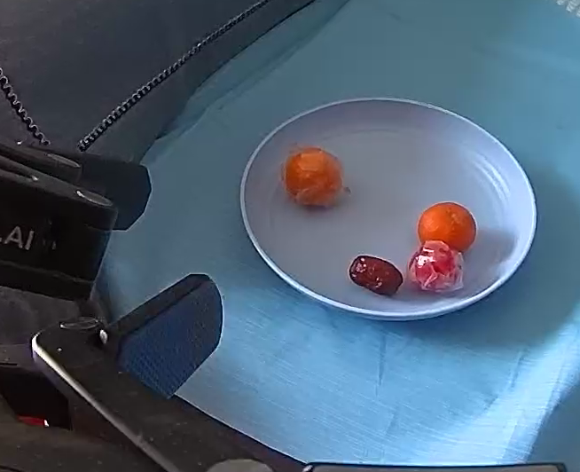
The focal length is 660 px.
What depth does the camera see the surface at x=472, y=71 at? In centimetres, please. ~55.6 cm
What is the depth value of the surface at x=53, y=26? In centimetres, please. ~39.8 cm
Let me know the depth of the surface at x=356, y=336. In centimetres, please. ~39.6 cm
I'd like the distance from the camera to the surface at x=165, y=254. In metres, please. ~0.431 m
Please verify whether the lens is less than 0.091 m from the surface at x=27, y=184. no
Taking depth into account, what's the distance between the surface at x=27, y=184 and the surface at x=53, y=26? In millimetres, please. ~317 mm
